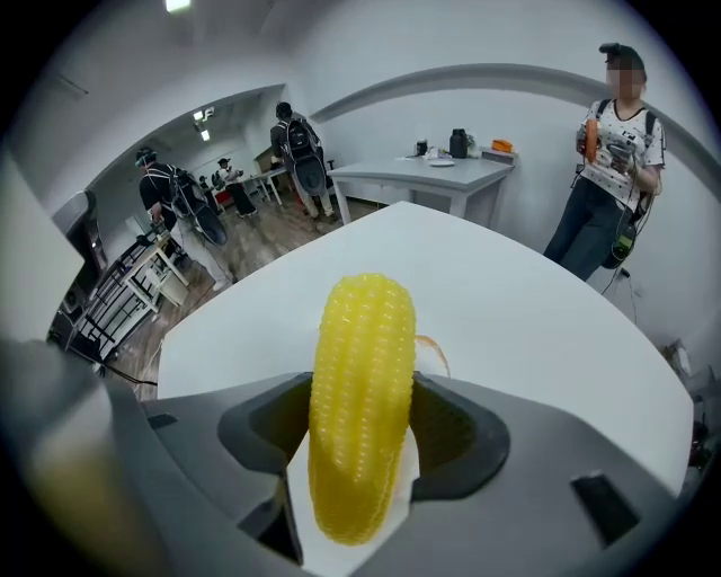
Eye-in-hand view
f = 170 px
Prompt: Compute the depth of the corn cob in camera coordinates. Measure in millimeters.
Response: 71 millimeters

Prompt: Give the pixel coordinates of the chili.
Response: can't see any chili

